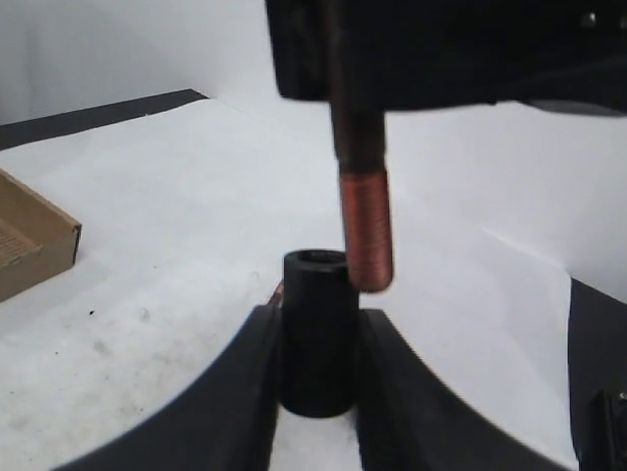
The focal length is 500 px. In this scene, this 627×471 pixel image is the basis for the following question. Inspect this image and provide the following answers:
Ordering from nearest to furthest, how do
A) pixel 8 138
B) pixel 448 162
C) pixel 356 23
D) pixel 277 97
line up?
pixel 356 23 → pixel 8 138 → pixel 448 162 → pixel 277 97

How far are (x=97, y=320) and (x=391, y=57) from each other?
0.352 meters

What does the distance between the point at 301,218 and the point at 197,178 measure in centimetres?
13.1

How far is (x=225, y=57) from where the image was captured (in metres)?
0.779

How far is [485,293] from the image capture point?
1.852 feet

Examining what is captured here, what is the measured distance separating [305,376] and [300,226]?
1.489ft

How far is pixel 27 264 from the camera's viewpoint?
14.23 inches

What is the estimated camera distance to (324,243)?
1.808ft

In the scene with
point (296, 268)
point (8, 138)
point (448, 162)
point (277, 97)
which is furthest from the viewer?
point (277, 97)

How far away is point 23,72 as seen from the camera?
1.001 metres

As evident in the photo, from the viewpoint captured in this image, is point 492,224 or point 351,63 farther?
point 492,224

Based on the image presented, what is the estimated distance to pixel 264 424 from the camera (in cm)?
10.1

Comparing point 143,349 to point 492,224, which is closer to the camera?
point 143,349

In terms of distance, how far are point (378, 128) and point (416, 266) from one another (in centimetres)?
49.3

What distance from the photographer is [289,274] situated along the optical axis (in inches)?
4.57

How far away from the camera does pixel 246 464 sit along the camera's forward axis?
0.076 meters

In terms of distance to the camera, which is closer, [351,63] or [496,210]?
[351,63]

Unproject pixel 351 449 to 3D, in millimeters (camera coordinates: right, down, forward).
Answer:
(25, 142, 346)

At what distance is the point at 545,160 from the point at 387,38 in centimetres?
62.2

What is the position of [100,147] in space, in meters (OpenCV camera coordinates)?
(-0.244, -0.101, 0.579)

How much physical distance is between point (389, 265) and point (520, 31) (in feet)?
0.160

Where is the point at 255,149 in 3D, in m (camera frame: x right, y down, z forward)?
(-0.082, -0.122, 0.707)

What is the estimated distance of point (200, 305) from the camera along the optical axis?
414 millimetres
